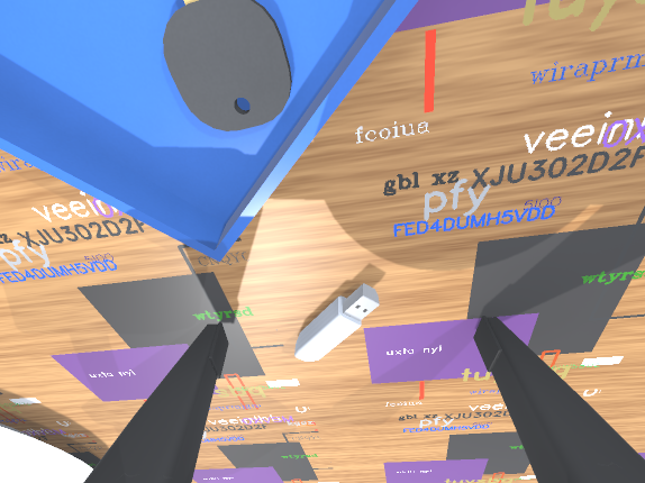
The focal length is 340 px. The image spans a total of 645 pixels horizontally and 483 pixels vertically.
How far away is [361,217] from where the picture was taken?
11.1 cm

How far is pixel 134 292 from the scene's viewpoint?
0.136 meters

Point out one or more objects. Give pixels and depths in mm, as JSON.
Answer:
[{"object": "plug", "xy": [335, 324], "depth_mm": 127}, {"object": "key", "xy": [226, 57], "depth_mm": 78}]

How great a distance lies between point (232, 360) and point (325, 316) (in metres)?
0.061

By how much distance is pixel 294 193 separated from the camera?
106mm

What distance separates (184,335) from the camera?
0.152m

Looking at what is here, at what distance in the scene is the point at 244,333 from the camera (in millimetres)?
150

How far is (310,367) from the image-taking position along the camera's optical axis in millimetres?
166

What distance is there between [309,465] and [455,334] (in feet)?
0.565

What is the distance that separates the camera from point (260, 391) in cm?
18.1

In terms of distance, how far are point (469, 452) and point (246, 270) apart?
0.206m

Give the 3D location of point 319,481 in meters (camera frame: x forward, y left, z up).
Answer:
(0.265, 0.002, -0.191)

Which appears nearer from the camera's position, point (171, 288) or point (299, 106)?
point (299, 106)

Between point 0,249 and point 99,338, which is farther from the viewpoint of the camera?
point 99,338

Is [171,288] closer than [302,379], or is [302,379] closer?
[171,288]

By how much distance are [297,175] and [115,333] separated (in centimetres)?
11.7

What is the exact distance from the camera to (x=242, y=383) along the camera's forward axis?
177mm

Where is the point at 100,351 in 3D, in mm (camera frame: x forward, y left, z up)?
(161, 107, -53)
